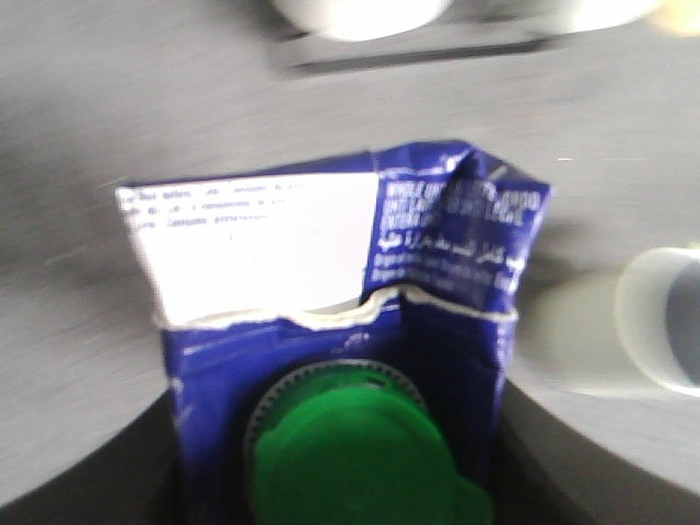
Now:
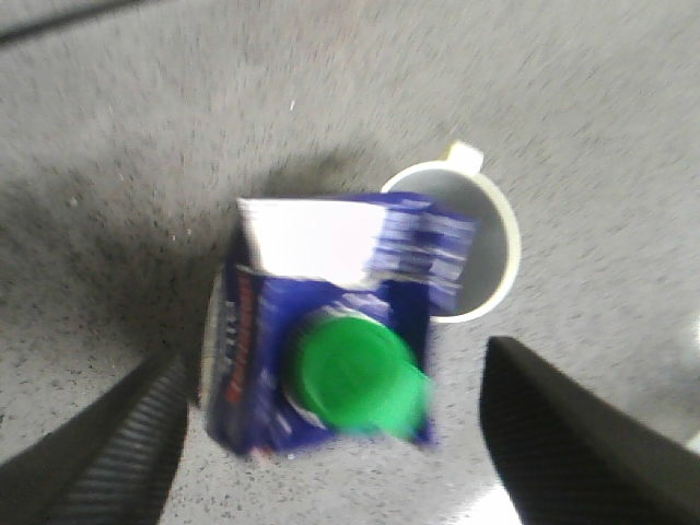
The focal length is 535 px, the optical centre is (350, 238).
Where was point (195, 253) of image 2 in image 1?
hidden
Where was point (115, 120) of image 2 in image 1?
hidden
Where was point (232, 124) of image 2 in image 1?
hidden
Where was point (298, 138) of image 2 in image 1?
hidden
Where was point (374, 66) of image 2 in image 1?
[562, 151]
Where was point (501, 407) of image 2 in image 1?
on the gripper
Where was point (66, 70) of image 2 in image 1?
[318, 111]
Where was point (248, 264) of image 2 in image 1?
moved
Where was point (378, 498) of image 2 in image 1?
out of view
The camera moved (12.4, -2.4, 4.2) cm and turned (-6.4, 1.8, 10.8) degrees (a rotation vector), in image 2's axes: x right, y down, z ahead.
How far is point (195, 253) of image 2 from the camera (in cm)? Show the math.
In image 1: hidden, so can't triangulate
Estimated depth ≈ 34.2 cm
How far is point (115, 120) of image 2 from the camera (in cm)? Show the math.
In image 1: hidden, so can't triangulate
Estimated depth ≈ 34.8 cm
